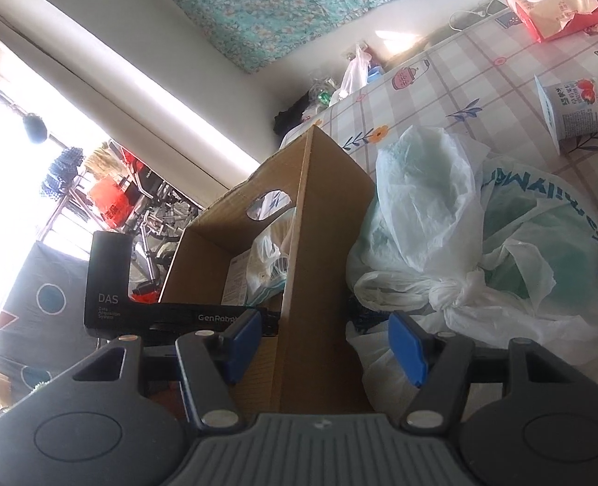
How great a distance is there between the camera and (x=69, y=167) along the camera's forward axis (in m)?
1.98

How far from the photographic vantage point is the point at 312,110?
179.5cm

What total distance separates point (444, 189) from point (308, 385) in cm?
15.6

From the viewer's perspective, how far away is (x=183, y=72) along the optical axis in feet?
5.12

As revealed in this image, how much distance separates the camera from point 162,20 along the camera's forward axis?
1.53 m

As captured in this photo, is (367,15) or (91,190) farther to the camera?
(91,190)

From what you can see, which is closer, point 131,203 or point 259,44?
point 259,44

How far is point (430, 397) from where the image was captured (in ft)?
0.20

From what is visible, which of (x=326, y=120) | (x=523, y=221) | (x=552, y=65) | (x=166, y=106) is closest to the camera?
(x=523, y=221)

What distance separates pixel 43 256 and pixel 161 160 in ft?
4.06

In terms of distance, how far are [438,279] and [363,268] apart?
7.8 cm

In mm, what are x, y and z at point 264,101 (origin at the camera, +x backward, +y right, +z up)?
(-1963, -215, 850)

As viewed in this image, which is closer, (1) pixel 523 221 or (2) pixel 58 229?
(1) pixel 523 221

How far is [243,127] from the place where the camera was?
1763 millimetres

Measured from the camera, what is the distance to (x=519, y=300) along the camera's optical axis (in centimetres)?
15.6

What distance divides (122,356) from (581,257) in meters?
0.21

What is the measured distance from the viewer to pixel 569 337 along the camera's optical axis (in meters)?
0.12

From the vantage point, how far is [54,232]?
2150mm

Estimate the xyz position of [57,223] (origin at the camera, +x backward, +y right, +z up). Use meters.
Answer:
(-2.182, -1.854, 0.131)

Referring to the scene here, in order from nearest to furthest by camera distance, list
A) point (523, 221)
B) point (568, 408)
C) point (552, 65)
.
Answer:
point (568, 408)
point (523, 221)
point (552, 65)

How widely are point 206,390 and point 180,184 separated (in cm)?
182.3

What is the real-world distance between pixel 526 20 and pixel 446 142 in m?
0.28

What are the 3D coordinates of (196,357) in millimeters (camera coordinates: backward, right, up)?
(-81, -26, -28)
